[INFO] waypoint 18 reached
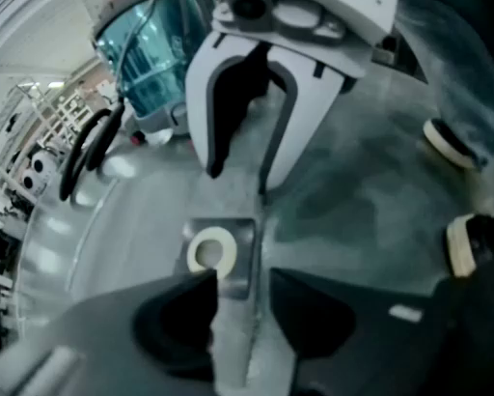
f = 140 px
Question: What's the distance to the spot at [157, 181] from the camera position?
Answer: 24.9 cm.

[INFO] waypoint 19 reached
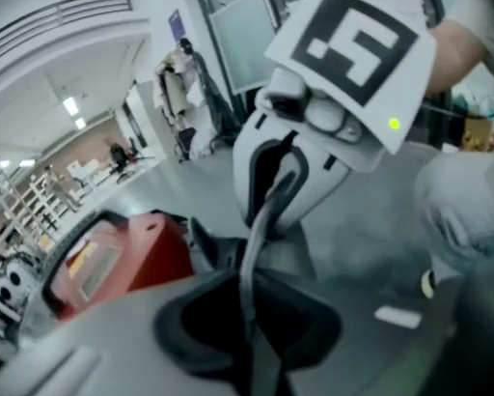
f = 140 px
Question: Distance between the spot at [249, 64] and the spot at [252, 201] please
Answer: 203.9 cm.

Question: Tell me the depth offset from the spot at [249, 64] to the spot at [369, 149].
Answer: -130.2 cm.

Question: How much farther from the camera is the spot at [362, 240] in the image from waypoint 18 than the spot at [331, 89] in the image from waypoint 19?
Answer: 7.7 cm.

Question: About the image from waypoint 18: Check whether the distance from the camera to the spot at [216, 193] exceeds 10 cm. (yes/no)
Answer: Yes.

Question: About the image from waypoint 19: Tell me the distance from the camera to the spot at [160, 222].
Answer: 15.3 cm.

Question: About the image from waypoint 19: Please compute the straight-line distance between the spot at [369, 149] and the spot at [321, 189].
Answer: 4.8 cm.

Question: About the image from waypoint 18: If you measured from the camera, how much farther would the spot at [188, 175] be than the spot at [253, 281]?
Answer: 9.6 cm.

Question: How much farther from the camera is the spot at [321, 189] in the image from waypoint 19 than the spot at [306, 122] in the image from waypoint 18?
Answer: 2.2 cm.

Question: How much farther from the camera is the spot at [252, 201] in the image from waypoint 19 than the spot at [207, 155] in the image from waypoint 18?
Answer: 2.6 cm.

